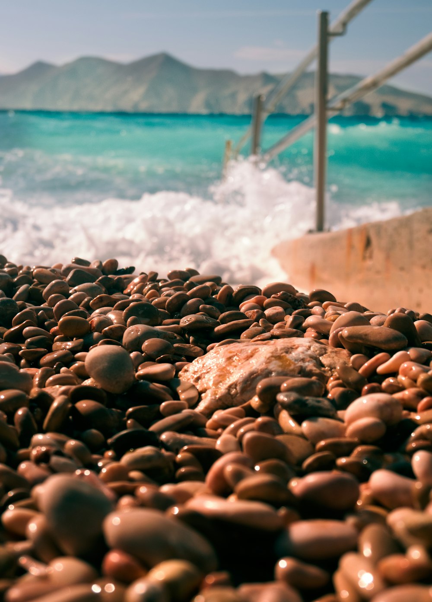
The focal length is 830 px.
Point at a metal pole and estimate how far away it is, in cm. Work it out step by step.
Pixel: (321, 117)
Edge pixels: (319, 231), (322, 11)
Size in pixels = √((322 − 319)² + (231 − 11)²) = 220 px
True size ≈ 98.0 cm
Depth = focal length × true size ÷ size in pixels = 830 × 98.0 ÷ 220 = 369.7 cm
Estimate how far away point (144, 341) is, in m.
2.415
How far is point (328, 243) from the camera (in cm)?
347.5
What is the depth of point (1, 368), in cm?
220.3
